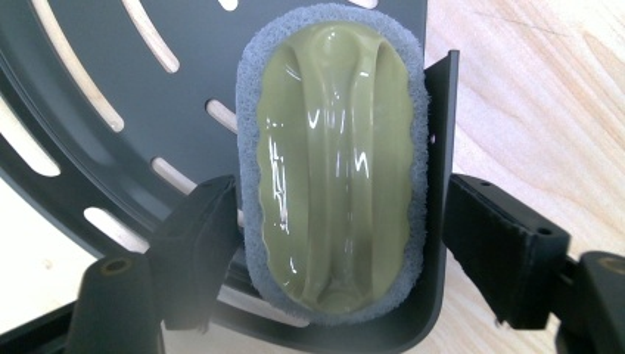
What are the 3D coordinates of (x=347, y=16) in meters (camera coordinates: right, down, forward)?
(0.011, -0.048, 0.096)

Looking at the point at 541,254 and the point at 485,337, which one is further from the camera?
the point at 485,337

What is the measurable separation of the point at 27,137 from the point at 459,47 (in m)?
0.208

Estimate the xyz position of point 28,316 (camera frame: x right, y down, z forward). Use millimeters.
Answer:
(-155, 76, 174)

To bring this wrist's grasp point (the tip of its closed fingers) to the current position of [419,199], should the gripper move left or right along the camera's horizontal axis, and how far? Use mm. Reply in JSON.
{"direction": "right", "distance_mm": 35}

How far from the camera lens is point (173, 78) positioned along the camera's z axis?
156mm

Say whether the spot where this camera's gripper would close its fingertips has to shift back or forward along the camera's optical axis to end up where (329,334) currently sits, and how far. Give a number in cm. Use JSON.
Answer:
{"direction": "forward", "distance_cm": 2.9}

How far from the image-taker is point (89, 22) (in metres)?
0.152

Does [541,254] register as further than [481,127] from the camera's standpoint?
No

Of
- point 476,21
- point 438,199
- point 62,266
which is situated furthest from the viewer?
point 62,266

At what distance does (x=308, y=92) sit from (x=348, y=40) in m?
0.022

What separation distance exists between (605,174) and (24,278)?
0.306 metres

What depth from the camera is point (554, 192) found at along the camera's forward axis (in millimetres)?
161

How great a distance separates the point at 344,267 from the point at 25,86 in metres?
0.174

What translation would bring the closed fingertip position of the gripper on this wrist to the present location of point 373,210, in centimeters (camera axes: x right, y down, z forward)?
(1.3, 0.6, 0.4)

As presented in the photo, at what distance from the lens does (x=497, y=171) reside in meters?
0.160

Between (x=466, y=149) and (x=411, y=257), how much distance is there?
2.51 inches

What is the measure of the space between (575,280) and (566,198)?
0.125 m

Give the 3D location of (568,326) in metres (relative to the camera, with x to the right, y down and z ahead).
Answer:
(0.052, 0.030, 0.064)

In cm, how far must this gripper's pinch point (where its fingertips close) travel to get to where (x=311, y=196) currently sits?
0.9

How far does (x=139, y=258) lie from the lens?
0.213 ft

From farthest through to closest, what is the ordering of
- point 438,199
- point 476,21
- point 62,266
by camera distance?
1. point 62,266
2. point 476,21
3. point 438,199

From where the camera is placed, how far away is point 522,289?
6.9 cm

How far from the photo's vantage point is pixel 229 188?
96mm

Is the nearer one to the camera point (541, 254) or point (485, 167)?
point (541, 254)

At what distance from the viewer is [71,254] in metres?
0.169

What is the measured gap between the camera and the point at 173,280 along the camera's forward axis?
0.069 metres
